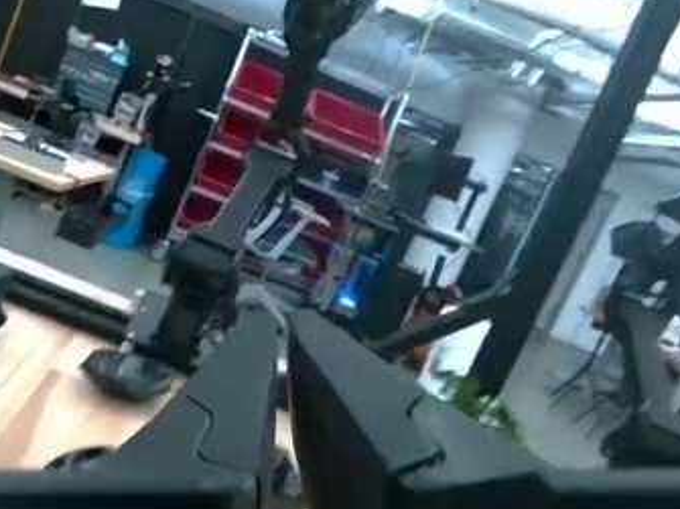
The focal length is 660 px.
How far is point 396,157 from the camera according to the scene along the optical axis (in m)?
4.467

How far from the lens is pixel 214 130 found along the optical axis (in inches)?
173.33

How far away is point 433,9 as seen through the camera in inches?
176.03

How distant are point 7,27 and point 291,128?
3996 mm

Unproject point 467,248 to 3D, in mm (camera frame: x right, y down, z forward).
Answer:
(783, -44, 4380)

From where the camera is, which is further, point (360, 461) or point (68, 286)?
point (68, 286)

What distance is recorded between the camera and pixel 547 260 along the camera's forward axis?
2.631ft

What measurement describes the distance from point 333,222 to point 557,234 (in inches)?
132.51

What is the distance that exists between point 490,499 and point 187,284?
73.6 centimetres

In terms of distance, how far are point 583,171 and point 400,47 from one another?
154.01 inches

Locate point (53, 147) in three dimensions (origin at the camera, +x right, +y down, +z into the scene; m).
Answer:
(-0.995, -0.375, 2.145)

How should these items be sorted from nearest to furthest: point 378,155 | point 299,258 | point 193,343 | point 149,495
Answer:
point 149,495 → point 193,343 → point 299,258 → point 378,155

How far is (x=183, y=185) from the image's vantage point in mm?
4416

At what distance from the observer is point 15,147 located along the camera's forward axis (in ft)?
6.165

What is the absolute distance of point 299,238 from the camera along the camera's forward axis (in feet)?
13.487

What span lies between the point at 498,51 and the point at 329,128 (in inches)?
48.88

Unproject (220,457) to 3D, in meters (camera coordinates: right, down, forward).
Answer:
(-0.011, 0.019, 0.060)

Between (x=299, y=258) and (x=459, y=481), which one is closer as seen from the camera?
(x=459, y=481)

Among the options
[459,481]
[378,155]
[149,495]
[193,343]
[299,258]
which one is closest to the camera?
[149,495]

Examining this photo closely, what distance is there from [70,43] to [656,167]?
385.3 cm

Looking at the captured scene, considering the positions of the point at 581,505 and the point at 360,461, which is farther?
the point at 360,461

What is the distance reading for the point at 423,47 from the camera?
14.774ft

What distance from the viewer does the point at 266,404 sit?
0.074m
